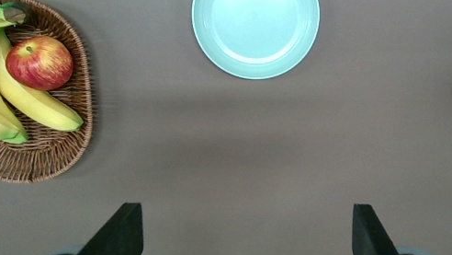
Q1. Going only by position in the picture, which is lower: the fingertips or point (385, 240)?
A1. point (385, 240)

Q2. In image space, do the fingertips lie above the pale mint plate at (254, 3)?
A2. no

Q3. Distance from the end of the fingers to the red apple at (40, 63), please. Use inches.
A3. 17 inches

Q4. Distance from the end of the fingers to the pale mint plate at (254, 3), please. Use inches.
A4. 17 inches

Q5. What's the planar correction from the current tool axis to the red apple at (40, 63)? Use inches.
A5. 12 inches left; 2 inches up

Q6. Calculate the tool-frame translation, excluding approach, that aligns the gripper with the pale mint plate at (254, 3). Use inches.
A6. 1 inch to the left; 6 inches up

